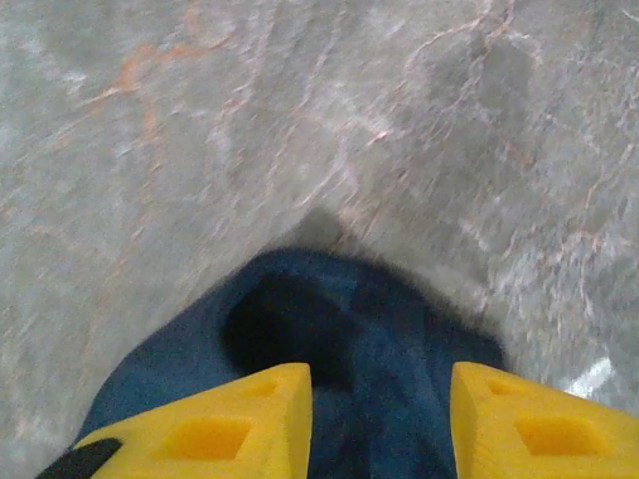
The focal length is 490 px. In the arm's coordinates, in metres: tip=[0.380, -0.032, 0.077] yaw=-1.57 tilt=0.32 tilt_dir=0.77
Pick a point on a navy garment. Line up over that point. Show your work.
Navy garment: pixel (379, 351)
Spot straight below the gripper: (426, 271)
Offset right in the picture ≈ -0.013 m
Offset up in the picture ≈ -0.025 m
Picture right, in the arm's axes = (cos(yaw), sin(yaw)) = (cos(-1.57), sin(-1.57)) = (0.001, -1.000)
Picture up, in the arm's axes = (-sin(yaw), cos(yaw)) = (1.000, 0.001)
Move = offset right × picture right + offset up × picture up = -0.013 × (0.001, -1.000) + (-0.025) × (1.000, 0.001) = (-0.025, 0.013) m
Goal = tip + move = (0.380, -0.032) + (-0.025, 0.013) = (0.355, -0.019) m
Distance to move = √((-0.025)² + 0.013²) = 0.028 m
Lined up to begin with (within 0.02 m)? 0.028 ≥ 0.02, so no
